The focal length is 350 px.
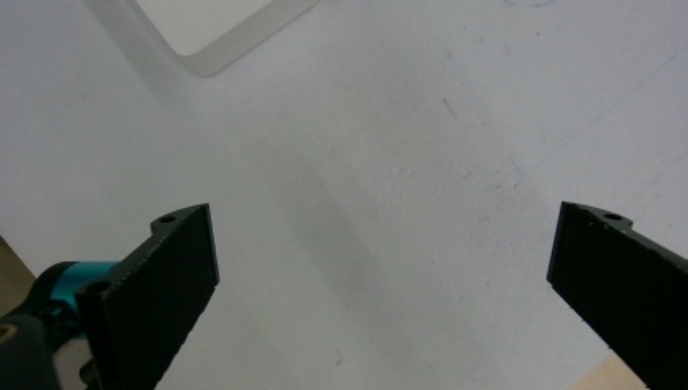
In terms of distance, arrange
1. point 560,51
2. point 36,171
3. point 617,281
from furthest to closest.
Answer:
point 560,51 → point 36,171 → point 617,281

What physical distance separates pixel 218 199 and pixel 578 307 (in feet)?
0.546

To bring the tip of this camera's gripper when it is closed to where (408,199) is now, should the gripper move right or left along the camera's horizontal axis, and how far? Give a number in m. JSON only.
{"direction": "right", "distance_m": 0.028}

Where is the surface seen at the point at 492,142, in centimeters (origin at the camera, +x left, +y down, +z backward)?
(-8.7, -3.0, -20.5)

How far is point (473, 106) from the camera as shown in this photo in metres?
0.204

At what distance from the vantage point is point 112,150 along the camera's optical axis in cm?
18.7

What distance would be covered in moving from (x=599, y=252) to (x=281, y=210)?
14.8 cm

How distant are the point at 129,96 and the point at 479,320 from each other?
0.232m

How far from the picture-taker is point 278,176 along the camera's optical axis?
195 millimetres

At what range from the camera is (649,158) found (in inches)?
8.40

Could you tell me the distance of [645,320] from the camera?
0.224 feet

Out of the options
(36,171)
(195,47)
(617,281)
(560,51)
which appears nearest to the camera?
(617,281)

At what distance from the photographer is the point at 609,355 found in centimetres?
21.2

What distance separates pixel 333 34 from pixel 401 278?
5.61 inches

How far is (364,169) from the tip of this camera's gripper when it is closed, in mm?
89

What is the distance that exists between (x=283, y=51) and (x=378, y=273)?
0.135 meters

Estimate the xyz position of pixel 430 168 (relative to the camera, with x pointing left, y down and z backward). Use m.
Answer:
(-0.050, -0.015, -0.202)

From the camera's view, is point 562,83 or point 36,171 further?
point 562,83

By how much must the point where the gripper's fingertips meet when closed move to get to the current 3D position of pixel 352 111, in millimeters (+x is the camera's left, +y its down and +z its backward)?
(4, -53, -86)

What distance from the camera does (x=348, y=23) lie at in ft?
0.649

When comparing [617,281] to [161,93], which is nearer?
[617,281]

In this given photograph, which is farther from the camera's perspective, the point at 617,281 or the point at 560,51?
the point at 560,51

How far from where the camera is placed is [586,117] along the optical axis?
21.0 centimetres

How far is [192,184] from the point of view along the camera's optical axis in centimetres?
19.1

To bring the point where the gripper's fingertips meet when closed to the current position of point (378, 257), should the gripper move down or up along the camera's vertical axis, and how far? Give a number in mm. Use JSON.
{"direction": "down", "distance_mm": 29}

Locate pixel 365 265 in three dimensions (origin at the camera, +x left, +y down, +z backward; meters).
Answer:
(-0.013, 0.040, -0.199)

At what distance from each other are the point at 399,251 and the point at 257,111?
0.111 meters
